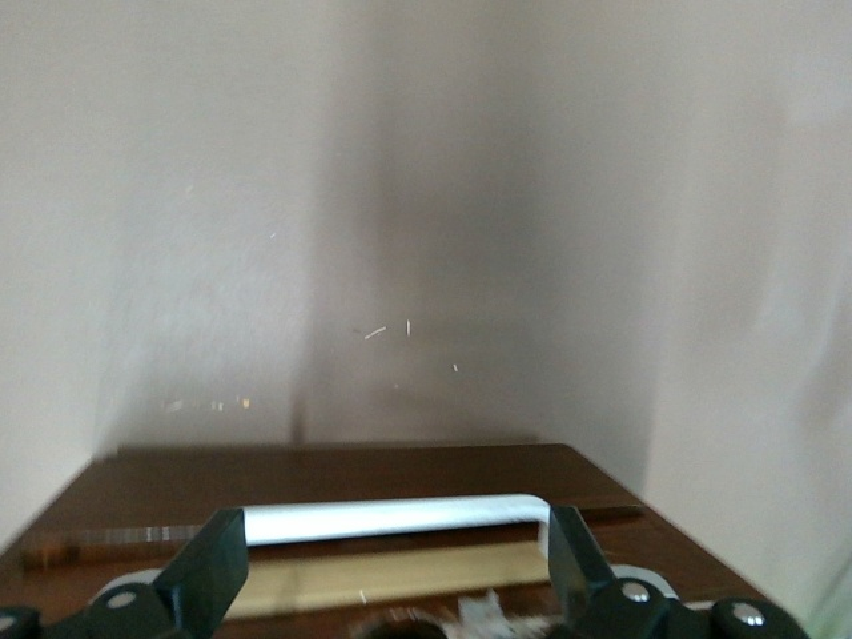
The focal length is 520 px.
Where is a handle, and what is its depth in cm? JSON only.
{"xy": [401, 518], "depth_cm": 25.4}
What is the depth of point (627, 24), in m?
0.38
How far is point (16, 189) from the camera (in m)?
0.30
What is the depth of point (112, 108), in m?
0.31
